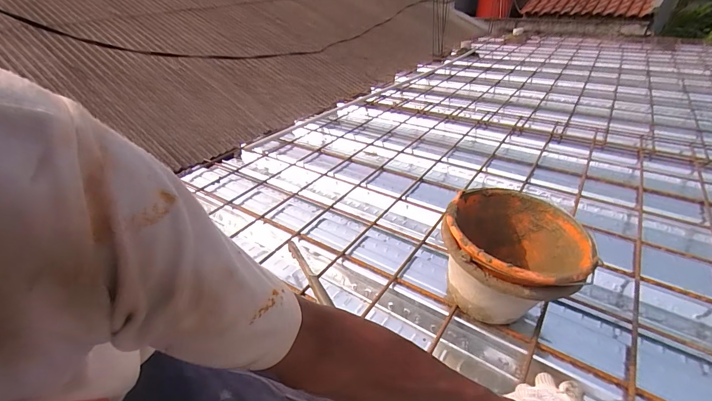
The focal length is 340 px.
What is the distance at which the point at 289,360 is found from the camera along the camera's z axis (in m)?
0.262

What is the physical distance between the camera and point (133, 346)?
0.652 feet

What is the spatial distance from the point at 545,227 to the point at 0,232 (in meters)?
0.758

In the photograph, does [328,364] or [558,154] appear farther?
[558,154]

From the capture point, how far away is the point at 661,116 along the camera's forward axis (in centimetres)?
143.5

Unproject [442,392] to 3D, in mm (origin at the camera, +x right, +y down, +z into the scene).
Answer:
(83, 186, 326)

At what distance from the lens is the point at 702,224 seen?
0.878 m

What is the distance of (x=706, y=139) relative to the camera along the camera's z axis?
125.2 cm

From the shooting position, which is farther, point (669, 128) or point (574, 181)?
point (669, 128)

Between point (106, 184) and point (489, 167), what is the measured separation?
119.2 cm

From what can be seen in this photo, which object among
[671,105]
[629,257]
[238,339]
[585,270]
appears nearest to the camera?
[238,339]

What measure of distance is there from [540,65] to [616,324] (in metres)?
1.928

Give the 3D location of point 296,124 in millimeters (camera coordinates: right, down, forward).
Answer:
(-276, -352, 1557)

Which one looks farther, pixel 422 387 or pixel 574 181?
pixel 574 181

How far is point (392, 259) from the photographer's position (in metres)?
0.826

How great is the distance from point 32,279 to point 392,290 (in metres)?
0.684

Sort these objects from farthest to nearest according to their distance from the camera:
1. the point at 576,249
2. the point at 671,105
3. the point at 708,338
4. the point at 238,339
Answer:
1. the point at 671,105
2. the point at 708,338
3. the point at 576,249
4. the point at 238,339

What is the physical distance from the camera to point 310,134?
59.38 inches

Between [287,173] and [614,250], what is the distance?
1.013 metres

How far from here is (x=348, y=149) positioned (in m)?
1.417

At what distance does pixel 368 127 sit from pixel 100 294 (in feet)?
4.708

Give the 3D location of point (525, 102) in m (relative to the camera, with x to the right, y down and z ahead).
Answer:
(0.849, -0.490, 1.687)

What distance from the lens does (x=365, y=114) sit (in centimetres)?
165.4
